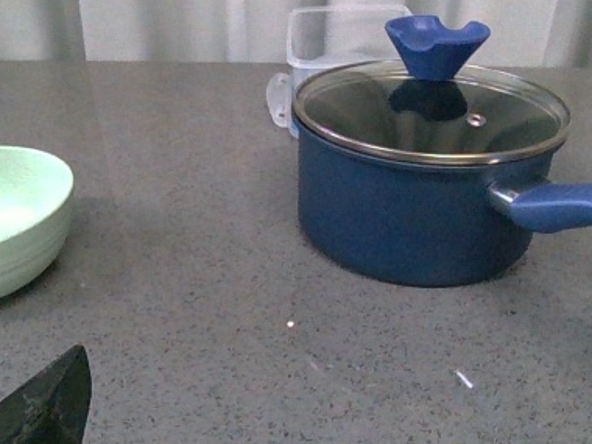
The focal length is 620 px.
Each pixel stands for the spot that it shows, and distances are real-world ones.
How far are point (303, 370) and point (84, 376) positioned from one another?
0.749 feet

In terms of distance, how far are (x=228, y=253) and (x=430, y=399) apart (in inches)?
6.58

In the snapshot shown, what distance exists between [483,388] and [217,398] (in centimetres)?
13.1

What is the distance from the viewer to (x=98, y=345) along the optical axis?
331 mm

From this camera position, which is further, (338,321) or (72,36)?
(72,36)

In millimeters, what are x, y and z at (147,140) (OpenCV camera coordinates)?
(-138, -75, 571)

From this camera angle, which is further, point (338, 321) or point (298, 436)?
point (338, 321)

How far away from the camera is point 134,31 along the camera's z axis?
30.26 inches

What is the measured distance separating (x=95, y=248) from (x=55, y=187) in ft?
0.159

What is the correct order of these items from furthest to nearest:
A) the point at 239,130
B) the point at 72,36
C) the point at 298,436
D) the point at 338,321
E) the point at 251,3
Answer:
the point at 72,36 > the point at 251,3 > the point at 239,130 > the point at 338,321 > the point at 298,436

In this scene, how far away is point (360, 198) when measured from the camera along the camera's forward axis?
1.173ft

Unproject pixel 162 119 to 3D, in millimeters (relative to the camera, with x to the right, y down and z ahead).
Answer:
(-133, -103, 617)

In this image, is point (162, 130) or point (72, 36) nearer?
point (162, 130)

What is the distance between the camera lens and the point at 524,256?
40.9cm

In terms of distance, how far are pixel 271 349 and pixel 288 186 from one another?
0.190 m

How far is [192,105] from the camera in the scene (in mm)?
651

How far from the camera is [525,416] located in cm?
29.3

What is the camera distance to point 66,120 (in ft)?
2.010

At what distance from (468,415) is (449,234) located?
10.4cm

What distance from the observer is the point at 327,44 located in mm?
749

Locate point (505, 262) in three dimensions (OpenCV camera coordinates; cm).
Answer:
(12.8, 2.5, 38.1)

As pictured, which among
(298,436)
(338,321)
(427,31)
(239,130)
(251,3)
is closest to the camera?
(298,436)

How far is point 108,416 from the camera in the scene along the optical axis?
28.9 centimetres
